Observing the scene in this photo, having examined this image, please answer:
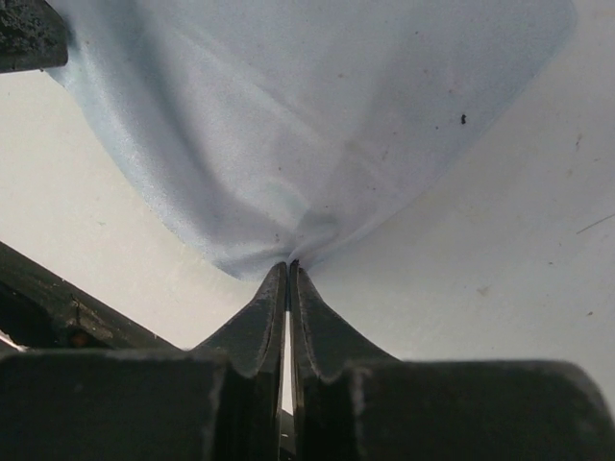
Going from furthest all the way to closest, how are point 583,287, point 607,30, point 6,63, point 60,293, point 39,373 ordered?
1. point 60,293
2. point 583,287
3. point 607,30
4. point 6,63
5. point 39,373

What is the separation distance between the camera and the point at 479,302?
149 mm

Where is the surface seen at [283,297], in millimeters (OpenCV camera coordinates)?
(-7, 18, 115)

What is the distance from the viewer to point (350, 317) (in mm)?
156

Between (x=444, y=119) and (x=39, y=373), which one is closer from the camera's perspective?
(x=39, y=373)

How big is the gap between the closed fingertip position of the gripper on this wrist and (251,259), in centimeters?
1.5

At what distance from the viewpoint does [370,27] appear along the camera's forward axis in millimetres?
127

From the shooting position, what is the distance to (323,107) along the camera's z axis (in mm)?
135

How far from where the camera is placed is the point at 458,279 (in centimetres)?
14.7

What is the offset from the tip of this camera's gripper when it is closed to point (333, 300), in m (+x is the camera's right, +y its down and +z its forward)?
(0.017, 0.009, 0.005)

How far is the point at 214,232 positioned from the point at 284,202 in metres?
0.028

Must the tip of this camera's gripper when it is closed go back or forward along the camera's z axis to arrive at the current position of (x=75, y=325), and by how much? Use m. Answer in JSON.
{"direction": "forward", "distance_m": 0.030}

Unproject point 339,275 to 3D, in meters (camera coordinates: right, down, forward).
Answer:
(0.012, 0.016, 0.151)

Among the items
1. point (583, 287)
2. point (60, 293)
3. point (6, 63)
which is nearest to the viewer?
point (6, 63)

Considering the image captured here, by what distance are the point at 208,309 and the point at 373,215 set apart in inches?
2.90

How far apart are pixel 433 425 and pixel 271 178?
120 millimetres

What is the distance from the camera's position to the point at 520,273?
144 mm

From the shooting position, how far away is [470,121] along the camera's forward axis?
132mm

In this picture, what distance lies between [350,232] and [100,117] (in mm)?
96

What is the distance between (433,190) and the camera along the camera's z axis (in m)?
0.140

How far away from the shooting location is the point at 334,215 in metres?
0.145

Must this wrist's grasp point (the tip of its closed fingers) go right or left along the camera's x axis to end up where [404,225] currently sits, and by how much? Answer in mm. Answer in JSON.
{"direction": "right", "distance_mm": 40}

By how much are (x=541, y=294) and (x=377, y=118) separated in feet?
0.274

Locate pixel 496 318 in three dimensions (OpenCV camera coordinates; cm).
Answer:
(6.7, 3.1, 15.0)

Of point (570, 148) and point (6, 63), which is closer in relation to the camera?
point (6, 63)

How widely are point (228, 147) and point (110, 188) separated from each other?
0.049 metres
